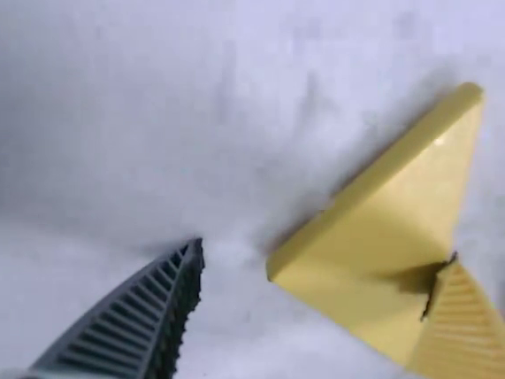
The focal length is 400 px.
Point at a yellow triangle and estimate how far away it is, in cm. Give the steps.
Pixel: (381, 226)
Edge pixels: (332, 318), (481, 90)
Span in pixels = √((481 − 332)² + (318 − 90)²) = 272 px
True span ≈ 7.2 cm
Distance = focal length × true span ÷ span in pixels = 400 × 7.2 ÷ 272 = 10.6 cm
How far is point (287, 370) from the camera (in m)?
0.144
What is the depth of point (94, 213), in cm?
11.4
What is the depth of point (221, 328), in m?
0.135
